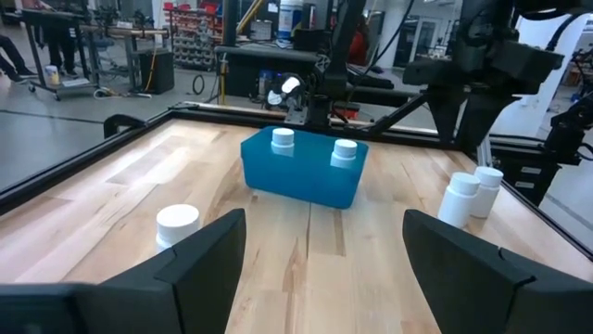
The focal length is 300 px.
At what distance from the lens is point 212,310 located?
7.6cm

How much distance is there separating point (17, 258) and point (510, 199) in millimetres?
737

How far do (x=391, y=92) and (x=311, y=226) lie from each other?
2.321 feet

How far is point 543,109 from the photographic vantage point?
2.930m

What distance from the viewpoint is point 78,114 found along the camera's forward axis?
2.790m

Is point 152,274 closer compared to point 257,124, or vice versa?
point 152,274

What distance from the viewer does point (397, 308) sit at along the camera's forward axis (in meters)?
0.310

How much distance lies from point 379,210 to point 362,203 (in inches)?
1.12

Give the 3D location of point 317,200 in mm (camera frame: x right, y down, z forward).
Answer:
(28, 47, 464)

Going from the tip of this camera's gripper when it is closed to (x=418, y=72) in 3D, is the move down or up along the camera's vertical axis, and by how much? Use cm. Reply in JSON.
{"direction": "up", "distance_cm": 15.0}

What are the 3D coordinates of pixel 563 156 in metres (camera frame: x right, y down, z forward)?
(0.719, -0.037, 0.806)

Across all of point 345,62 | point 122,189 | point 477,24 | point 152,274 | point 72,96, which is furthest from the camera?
point 72,96

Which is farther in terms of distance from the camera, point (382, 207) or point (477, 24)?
point (382, 207)

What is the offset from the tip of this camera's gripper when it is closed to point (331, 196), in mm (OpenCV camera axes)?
(38, 20, 344)

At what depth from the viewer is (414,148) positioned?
72.4 cm

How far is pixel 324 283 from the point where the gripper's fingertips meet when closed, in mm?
246

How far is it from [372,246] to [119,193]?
374 mm

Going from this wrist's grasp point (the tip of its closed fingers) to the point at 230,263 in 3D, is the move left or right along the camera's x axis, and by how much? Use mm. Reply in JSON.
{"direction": "left", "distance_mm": 30}

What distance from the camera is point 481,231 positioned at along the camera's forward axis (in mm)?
453

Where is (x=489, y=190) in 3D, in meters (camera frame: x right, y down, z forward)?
(0.290, 0.031, 0.453)

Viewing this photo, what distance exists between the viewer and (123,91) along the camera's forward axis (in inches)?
137.02

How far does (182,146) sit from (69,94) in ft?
11.694

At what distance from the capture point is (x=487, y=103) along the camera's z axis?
397mm

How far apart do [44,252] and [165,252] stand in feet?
1.200

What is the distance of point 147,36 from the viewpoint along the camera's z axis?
134.68 inches

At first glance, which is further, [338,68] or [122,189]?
[338,68]

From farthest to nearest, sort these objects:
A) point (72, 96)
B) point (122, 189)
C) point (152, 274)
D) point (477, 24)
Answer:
point (72, 96) > point (122, 189) > point (477, 24) > point (152, 274)
